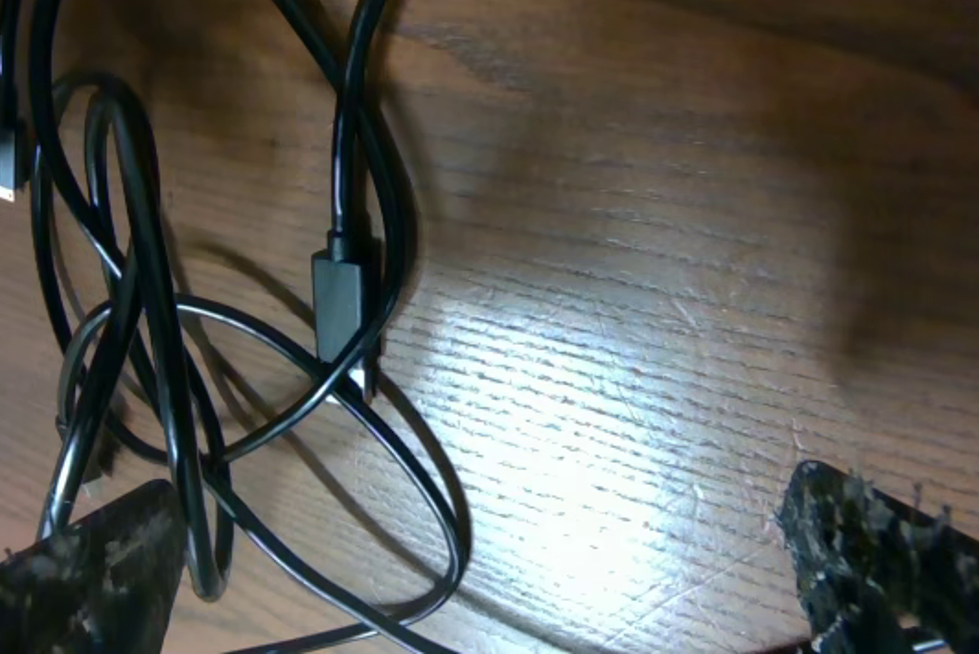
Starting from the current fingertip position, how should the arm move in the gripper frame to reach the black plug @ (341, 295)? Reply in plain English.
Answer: Expressed in the hand's own frame, the displacement to the black plug @ (341, 295) is 0.029 meters to the left, 0.020 meters up and 0.054 meters forward.
